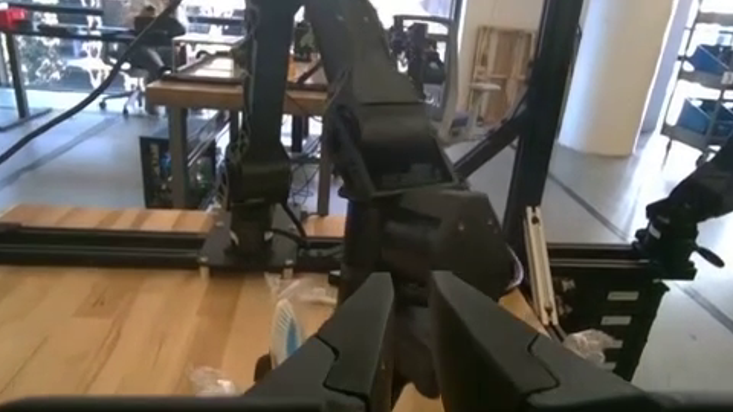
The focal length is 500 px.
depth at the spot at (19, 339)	1.6 feet
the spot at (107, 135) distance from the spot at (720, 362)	13.0 feet
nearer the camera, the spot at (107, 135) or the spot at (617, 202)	The spot at (617, 202)
